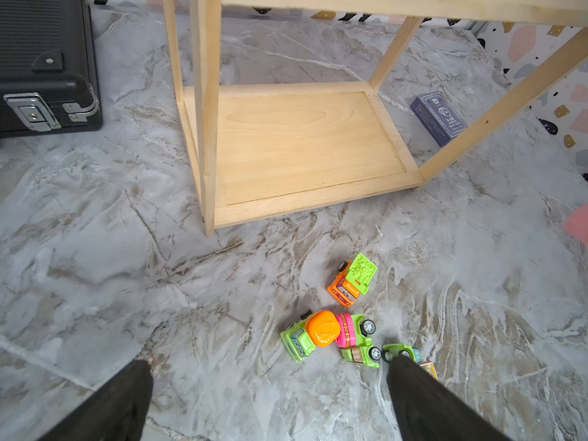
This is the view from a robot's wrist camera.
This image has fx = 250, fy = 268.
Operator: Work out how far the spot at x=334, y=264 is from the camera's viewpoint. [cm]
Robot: 30
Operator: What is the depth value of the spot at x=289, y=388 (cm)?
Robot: 23
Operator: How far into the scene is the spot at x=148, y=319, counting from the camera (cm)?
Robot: 21
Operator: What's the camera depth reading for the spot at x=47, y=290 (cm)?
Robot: 20
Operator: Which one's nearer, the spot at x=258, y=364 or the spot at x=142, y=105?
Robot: spot at x=258, y=364
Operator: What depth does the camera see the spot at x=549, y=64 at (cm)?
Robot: 24
